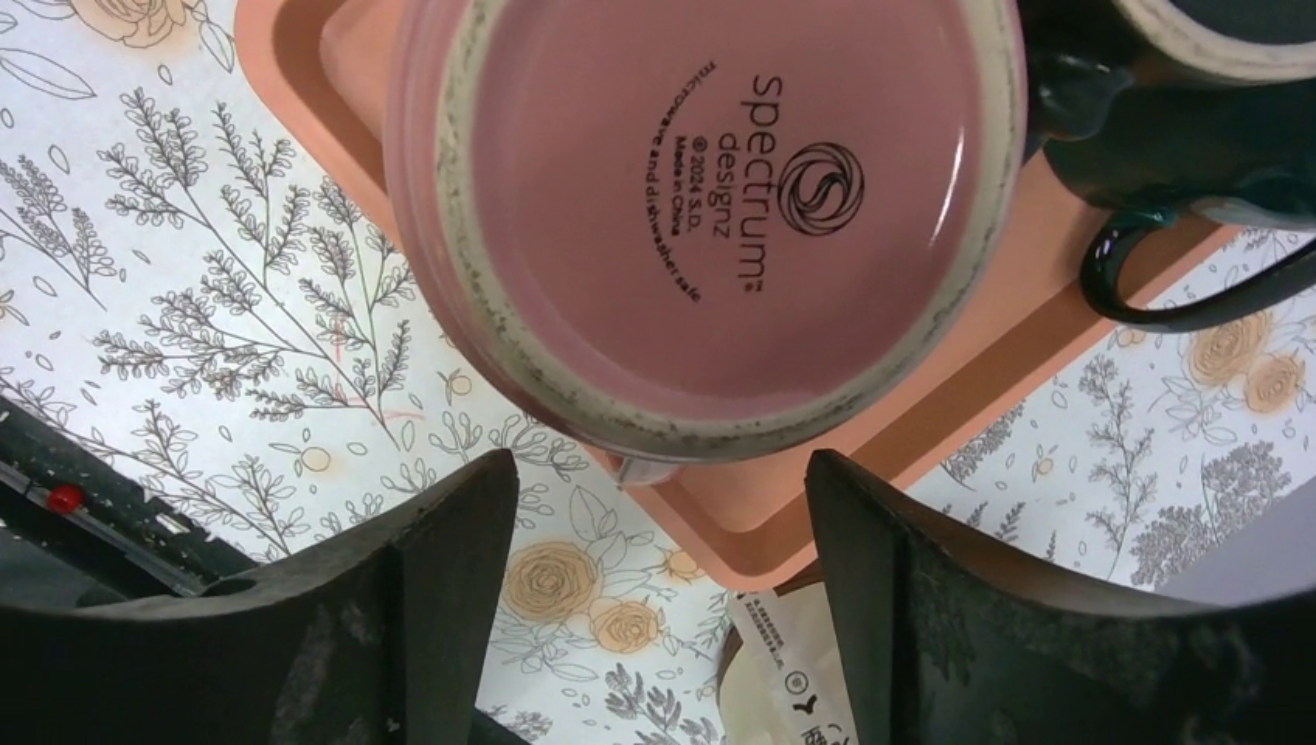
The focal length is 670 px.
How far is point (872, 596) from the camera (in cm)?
10.1
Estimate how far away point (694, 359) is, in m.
0.091
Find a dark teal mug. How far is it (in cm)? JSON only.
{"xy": [1194, 151], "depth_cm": 16.8}
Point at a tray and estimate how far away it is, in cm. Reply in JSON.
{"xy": [728, 508], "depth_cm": 24.3}
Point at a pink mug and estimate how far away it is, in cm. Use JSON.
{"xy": [700, 179], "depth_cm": 8.3}
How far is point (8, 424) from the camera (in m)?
0.202
